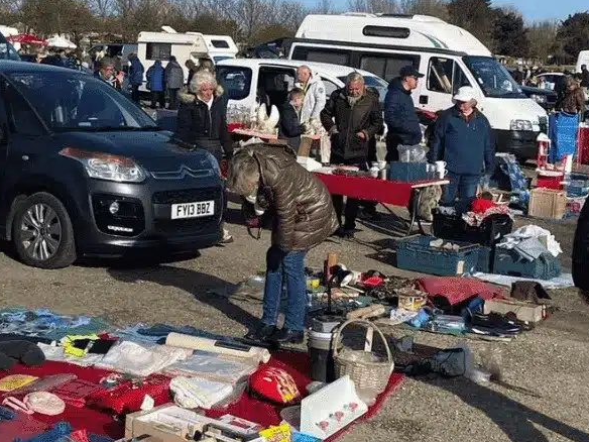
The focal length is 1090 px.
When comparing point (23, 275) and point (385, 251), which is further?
point (385, 251)

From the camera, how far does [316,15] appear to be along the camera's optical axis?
22471 mm

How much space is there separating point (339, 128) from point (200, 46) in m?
25.5

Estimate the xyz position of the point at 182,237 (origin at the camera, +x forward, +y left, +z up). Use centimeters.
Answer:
(989, 102, -15)

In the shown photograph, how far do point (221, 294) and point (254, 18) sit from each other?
5401 cm

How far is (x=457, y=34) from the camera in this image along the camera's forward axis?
21131mm

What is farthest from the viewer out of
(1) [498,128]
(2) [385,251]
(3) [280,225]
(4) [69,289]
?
(1) [498,128]

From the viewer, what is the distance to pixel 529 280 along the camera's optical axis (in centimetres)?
1049

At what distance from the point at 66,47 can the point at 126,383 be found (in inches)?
1388

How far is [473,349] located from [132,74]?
25.6 metres

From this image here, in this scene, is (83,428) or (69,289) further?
(69,289)

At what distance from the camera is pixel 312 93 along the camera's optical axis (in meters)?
13.9

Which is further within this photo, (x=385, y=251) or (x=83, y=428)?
(x=385, y=251)

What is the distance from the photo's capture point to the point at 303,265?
7849 millimetres

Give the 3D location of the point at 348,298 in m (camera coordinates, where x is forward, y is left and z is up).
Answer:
(9.35, -0.46, -0.66)

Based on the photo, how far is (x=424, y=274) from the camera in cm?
1092

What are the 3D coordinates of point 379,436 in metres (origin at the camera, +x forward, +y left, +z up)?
(6.24, -0.48, -1.22)

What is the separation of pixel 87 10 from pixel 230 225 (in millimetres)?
43839

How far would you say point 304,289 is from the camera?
7935 millimetres

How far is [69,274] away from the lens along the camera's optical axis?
378 inches

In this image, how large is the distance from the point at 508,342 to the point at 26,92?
4879mm

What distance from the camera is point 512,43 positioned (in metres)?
61.8

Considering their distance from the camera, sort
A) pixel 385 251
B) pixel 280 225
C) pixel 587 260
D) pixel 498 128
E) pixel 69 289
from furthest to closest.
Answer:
pixel 498 128, pixel 385 251, pixel 69 289, pixel 280 225, pixel 587 260
